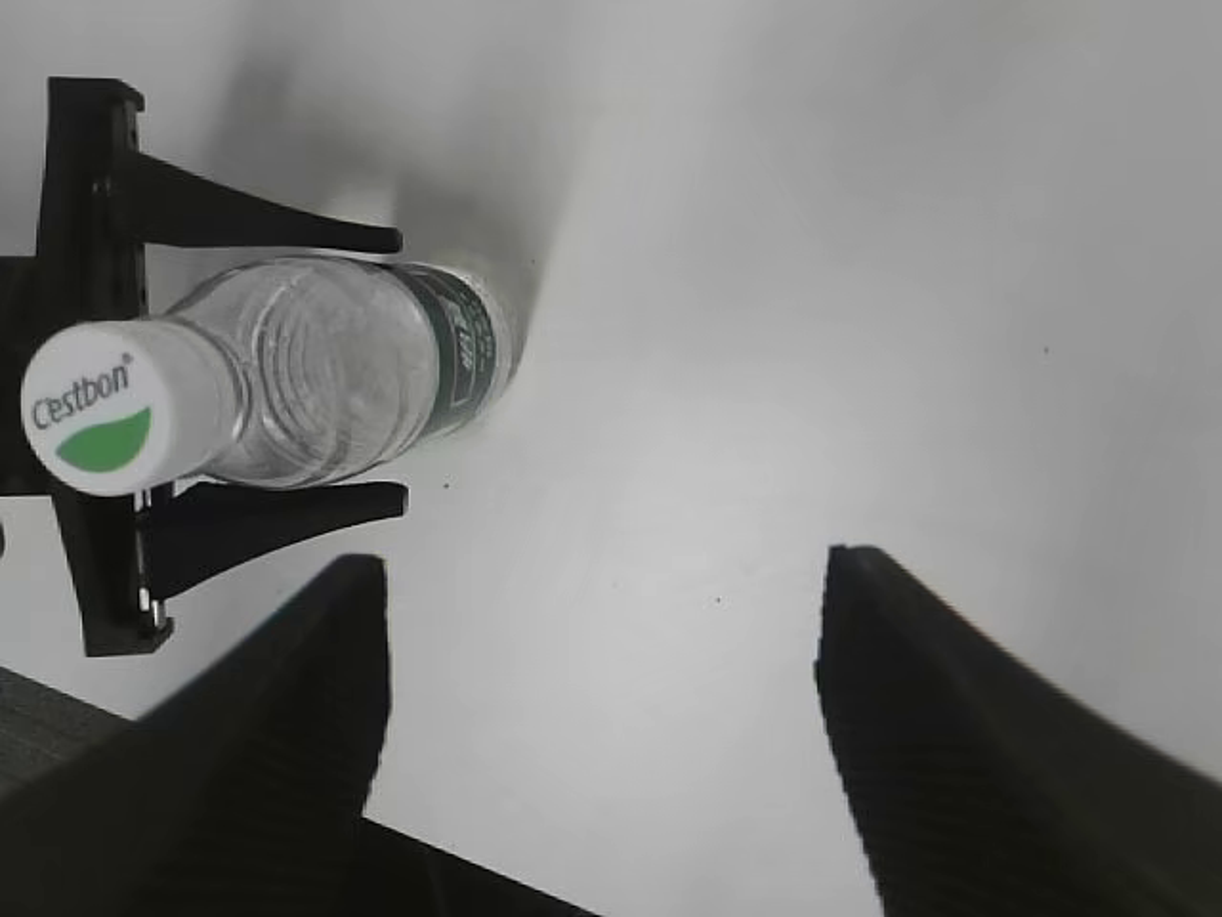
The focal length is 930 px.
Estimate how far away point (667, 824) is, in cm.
35.7
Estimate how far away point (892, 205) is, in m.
0.306
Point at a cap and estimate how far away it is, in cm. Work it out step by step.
Position in the image: (128, 402)
Edges: (124, 322), (137, 490)
Span in the image = √((137 − 124)² + (490 − 322)²) = 169 px
Real span ≈ 3.0 cm
Depth = focal length × real span ÷ span in the image = 930 × 3.0 ÷ 169 = 16.5 cm
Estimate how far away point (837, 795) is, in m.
0.343
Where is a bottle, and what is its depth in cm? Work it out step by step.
Position in the image: (298, 371)
Edges: (253, 264), (288, 488)
Span in the image = √((288 − 253)² + (488 − 264)²) = 227 px
Real span ≈ 5.3 cm
Depth = focal length × real span ÷ span in the image = 930 × 5.3 ÷ 227 = 21.7 cm
